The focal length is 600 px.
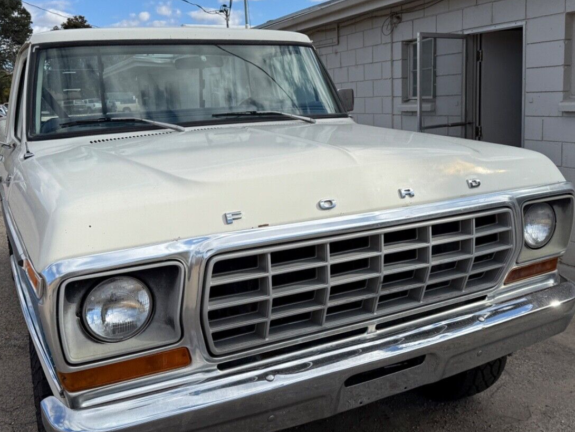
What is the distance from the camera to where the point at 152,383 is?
1860 millimetres

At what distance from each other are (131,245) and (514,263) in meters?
1.55

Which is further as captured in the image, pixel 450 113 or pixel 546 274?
pixel 450 113

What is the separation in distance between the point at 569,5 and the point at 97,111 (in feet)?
13.8

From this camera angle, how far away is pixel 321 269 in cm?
200

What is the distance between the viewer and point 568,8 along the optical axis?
5112 millimetres

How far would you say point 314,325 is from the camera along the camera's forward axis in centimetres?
206

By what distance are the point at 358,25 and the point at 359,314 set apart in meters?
6.74

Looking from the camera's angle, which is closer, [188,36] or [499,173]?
[499,173]

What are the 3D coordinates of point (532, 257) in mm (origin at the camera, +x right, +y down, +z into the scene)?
(1037, 177, 2504)

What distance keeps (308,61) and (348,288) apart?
6.76 ft

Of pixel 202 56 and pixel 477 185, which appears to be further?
pixel 202 56

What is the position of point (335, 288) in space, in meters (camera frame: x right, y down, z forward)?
(0.17, 0.26, 2.14)

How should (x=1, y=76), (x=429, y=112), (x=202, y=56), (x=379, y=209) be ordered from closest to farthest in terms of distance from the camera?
(x=379, y=209) → (x=202, y=56) → (x=429, y=112) → (x=1, y=76)

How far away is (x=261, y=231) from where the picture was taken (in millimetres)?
1878

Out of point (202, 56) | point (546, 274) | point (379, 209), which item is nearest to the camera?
point (379, 209)

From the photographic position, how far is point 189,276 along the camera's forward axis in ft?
5.86

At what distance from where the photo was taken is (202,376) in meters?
1.90

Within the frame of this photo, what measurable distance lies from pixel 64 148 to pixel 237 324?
4.72 ft

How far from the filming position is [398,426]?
301 cm

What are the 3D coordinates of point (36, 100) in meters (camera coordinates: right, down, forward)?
(-1.29, -0.59, 3.08)

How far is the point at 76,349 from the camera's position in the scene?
1.75 m

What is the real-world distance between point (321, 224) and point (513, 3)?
473cm
